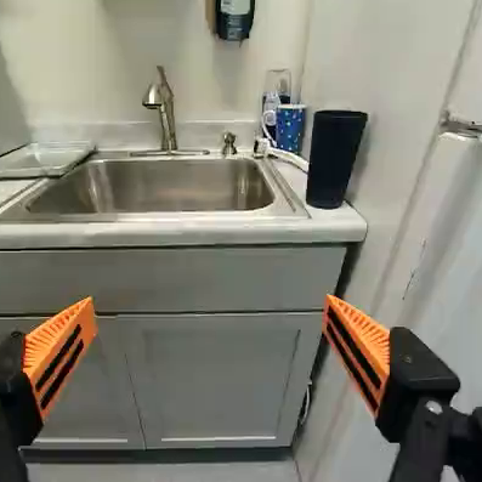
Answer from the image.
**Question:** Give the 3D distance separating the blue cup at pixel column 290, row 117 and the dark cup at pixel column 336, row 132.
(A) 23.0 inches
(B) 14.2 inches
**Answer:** (B)

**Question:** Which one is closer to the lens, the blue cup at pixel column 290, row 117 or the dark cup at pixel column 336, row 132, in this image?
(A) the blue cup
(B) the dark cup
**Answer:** (B)

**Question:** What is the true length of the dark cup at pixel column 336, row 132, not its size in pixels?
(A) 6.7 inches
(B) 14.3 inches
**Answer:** (A)

